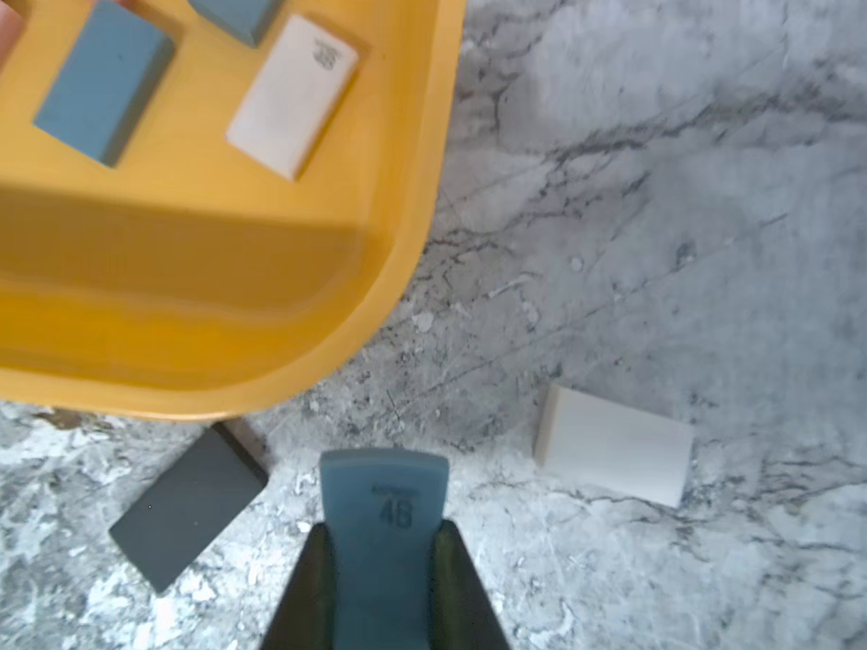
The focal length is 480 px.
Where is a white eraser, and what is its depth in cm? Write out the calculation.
Pixel: (309, 66)
Edge pixels: (257, 161), (327, 33)
Size in pixels = sqrt((327 - 257)^2 + (161 - 33)^2) = 146 px
Actual size: about 4.5 cm
Distance from the camera = focal length * actual size / size in pixels = 480 * 4.5 / 146 = 14.8 cm
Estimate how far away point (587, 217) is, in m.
0.17
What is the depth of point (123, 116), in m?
0.15
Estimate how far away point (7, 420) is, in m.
0.16
